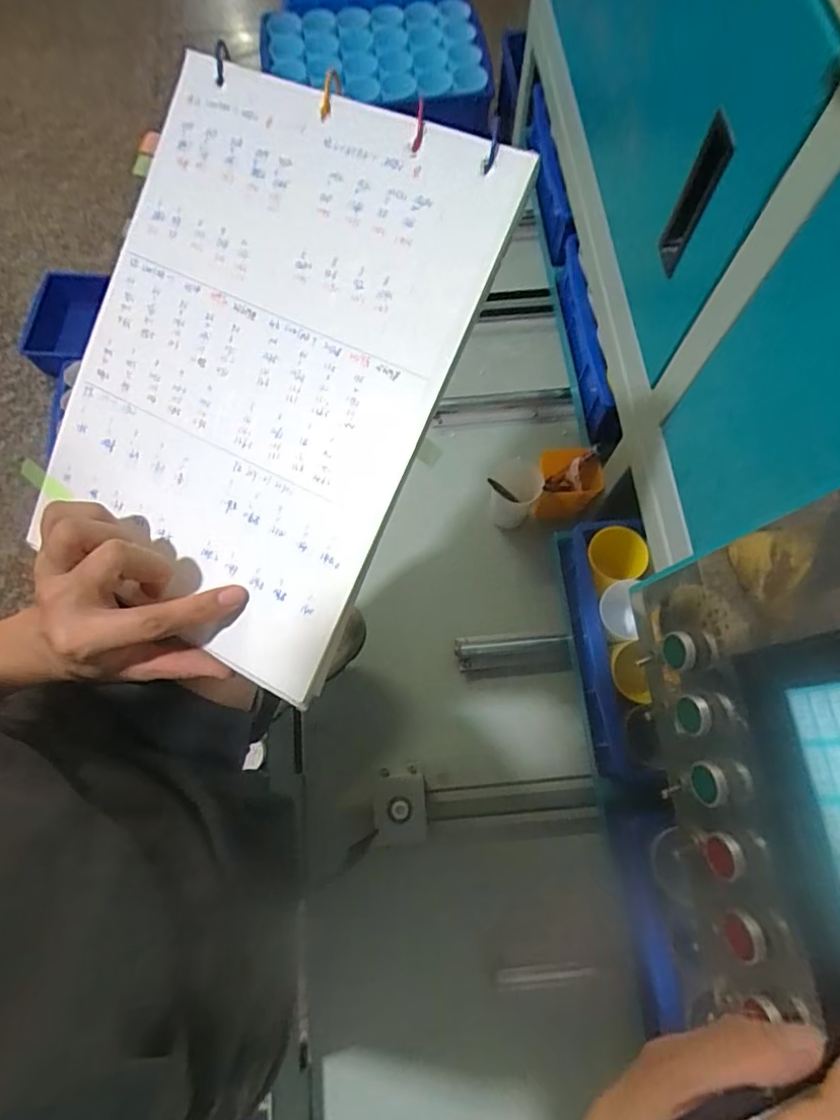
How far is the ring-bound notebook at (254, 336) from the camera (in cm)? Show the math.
Edge pixels: (395, 111), (212, 657)
True size ≈ 31.9 cm
Size in pixels = √((395 - 212)² + (657 - 111)²) = 576 px
Focal length ≈ 570 px
Distance = focal length · true size / size in pixels = 570 · 31.9 / 576 = 31.6 cm
